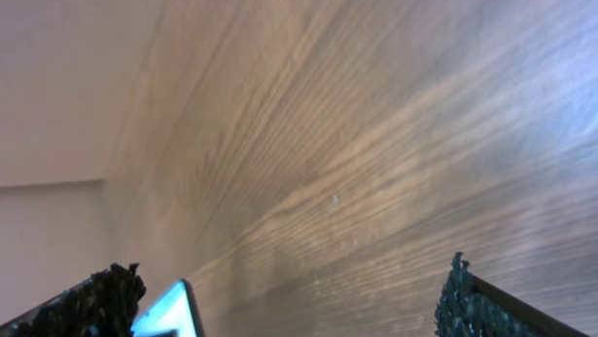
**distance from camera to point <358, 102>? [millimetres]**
242 mm

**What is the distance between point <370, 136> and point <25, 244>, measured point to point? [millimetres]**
908 mm

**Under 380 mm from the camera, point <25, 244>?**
no

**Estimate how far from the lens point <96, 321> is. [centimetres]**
7.5 cm

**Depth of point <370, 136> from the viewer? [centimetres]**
23.6 cm

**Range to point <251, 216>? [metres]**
0.358 m

